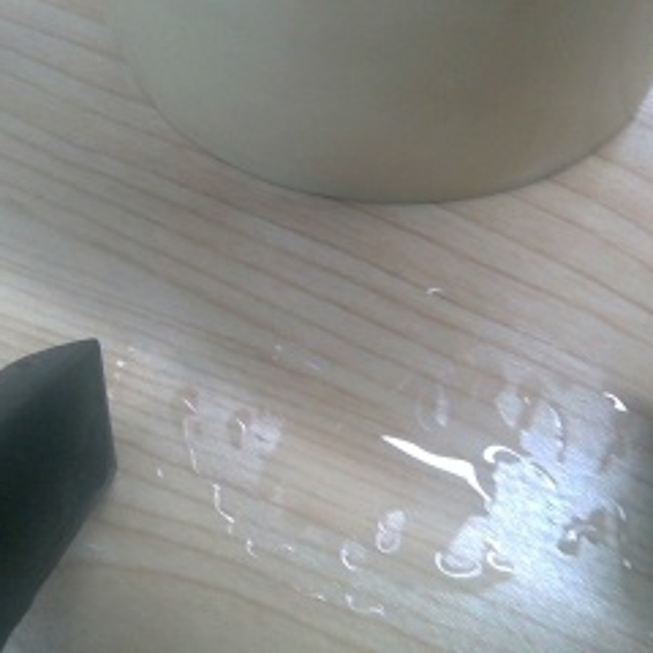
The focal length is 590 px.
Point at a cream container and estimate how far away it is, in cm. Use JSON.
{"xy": [398, 93], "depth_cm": 10.0}
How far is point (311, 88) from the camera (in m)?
0.102
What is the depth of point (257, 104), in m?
0.110
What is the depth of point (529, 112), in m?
0.109
